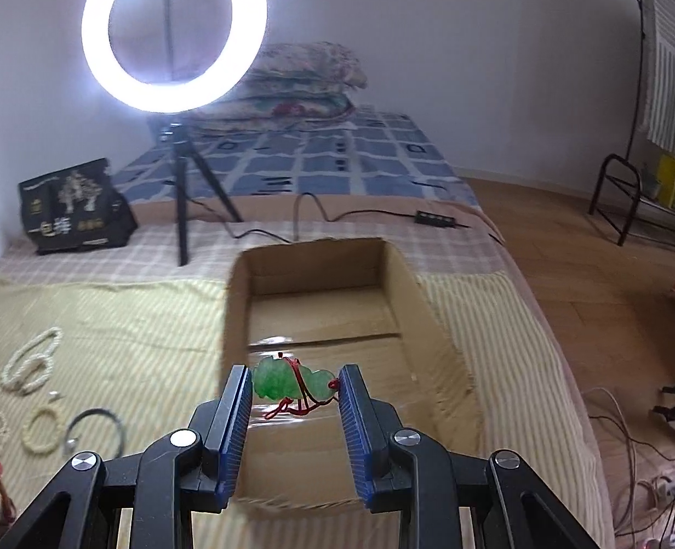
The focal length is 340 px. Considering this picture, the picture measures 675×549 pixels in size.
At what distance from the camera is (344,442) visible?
239 mm

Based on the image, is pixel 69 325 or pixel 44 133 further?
pixel 44 133

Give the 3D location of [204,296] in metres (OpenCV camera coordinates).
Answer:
(-0.157, 0.026, 0.376)

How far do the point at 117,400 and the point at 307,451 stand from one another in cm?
18.9

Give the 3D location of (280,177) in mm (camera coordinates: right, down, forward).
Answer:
(-124, -219, 734)

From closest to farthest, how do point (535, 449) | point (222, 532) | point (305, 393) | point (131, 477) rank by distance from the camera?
1. point (131, 477)
2. point (305, 393)
3. point (222, 532)
4. point (535, 449)

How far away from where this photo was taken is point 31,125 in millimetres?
487

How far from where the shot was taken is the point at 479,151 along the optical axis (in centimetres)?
156.0

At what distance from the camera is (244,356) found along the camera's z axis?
0.295 metres

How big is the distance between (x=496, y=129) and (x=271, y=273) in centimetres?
160.8

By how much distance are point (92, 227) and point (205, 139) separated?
720 mm

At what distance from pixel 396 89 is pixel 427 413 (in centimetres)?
151.4

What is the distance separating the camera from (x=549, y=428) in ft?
0.808

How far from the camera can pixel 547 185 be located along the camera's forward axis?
5.319 ft

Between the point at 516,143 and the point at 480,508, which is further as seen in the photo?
the point at 516,143

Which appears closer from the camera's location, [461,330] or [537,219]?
[461,330]

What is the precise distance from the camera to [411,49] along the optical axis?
1268 millimetres

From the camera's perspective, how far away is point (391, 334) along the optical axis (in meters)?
0.335

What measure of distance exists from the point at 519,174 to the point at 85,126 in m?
1.940

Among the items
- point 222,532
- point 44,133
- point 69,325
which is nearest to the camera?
point 222,532

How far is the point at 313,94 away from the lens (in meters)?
1.016

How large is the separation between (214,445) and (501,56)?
5.902 feet

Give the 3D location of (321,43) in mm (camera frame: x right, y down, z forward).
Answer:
(-29, -771, 938)
